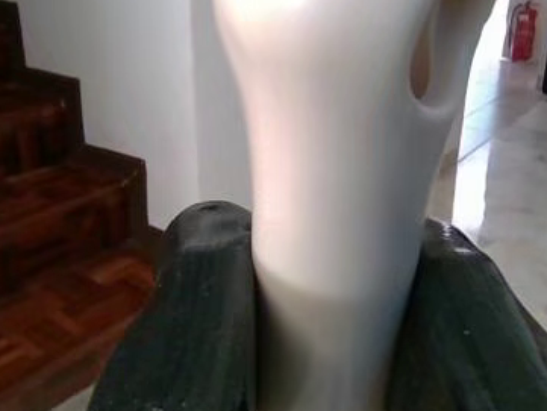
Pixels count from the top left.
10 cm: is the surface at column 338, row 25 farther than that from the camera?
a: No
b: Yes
a
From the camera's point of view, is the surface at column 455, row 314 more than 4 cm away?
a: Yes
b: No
a
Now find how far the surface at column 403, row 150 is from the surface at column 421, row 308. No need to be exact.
2 cm
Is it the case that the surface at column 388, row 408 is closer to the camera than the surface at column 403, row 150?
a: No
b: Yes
a
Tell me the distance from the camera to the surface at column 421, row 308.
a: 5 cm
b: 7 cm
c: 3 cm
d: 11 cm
b
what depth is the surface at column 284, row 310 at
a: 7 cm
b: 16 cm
a
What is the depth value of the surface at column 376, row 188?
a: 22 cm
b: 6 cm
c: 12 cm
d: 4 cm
b
